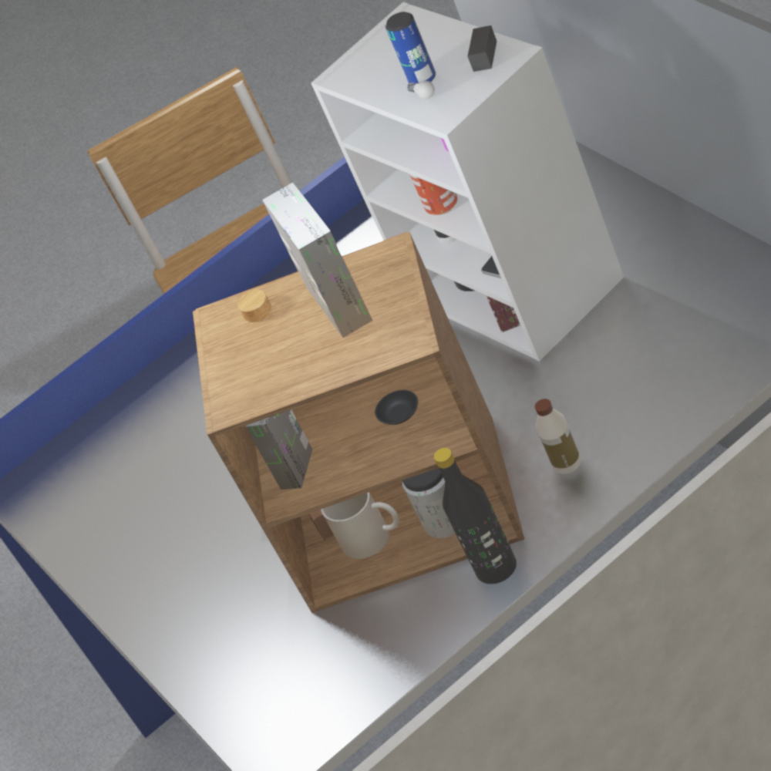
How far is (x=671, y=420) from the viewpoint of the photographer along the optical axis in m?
3.73

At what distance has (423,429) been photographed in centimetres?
356.7

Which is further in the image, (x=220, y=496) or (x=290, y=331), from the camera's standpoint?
(x=220, y=496)

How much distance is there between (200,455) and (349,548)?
49.8 centimetres

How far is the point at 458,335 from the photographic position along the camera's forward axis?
407.8cm

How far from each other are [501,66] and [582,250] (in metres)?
0.44

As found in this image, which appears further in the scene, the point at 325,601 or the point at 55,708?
the point at 55,708

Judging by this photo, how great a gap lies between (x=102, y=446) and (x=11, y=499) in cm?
21.2

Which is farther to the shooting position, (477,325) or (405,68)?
(477,325)

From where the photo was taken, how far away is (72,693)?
16.335 feet

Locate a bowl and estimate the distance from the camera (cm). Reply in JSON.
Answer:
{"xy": [396, 407], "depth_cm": 362.1}

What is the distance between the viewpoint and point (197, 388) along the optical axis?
423.4cm

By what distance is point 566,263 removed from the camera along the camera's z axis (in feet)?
12.81

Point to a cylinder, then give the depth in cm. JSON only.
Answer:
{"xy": [254, 305], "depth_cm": 352.3}

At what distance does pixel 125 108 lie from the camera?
668.3 centimetres

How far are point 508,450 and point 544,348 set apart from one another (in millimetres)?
244

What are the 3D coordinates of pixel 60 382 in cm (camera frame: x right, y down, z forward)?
(-66.2, -0.7, 422.8)

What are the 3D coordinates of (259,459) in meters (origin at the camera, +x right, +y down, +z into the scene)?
(-0.222, 0.130, 3.654)

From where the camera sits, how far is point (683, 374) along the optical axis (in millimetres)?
3800
